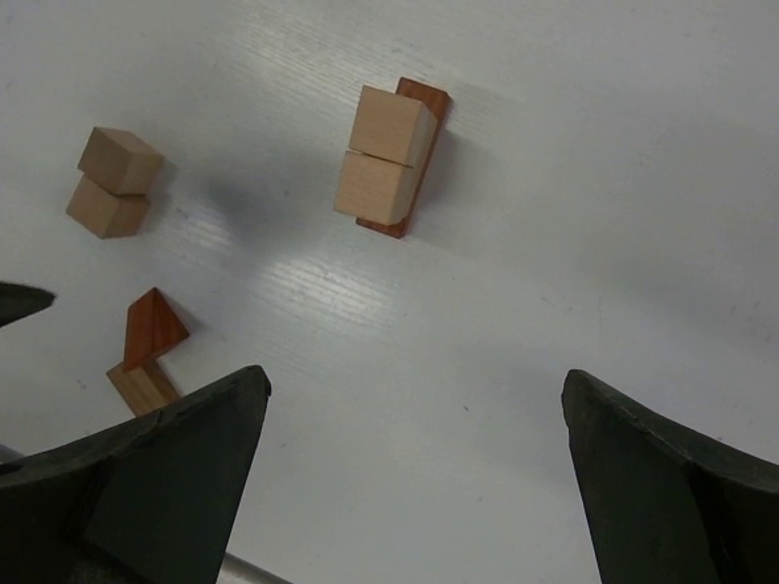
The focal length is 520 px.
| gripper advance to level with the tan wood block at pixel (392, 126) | 5.7 in |
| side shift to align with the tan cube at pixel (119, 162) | 7.4 in to the left |
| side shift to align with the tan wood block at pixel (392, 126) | 0.6 in to the left |
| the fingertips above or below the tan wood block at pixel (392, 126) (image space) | below |
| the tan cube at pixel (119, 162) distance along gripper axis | 7.5 in |
